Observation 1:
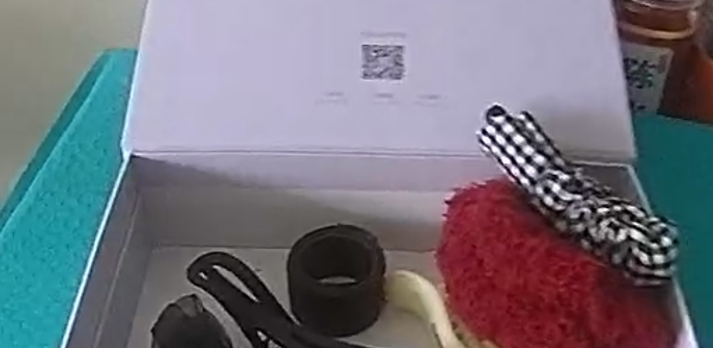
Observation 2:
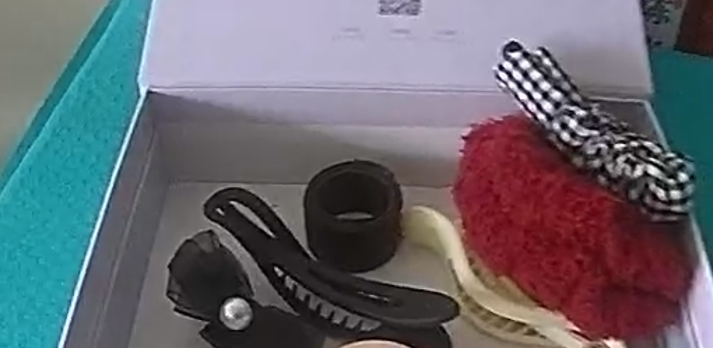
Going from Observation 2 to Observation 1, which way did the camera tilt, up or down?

up

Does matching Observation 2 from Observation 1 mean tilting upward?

no

